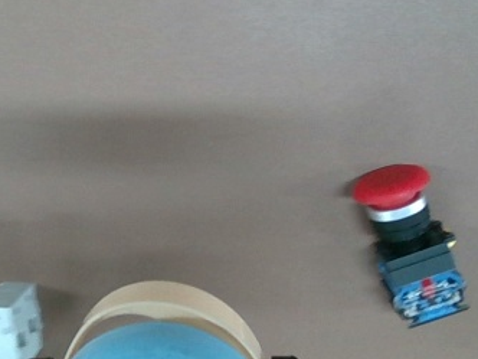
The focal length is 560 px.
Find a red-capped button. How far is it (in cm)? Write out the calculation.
Position in the image: (393, 186)
Opposite edges: (354, 187), (424, 187)
Span in the image = 424 - 354 = 70 px
True span ≈ 3.4 cm
Distance from the camera = focal length × true span / span in the image = 560 × 3.4 / 70 = 27.2 cm
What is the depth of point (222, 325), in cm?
14.2
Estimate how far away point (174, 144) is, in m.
0.305
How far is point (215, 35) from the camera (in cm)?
29.1
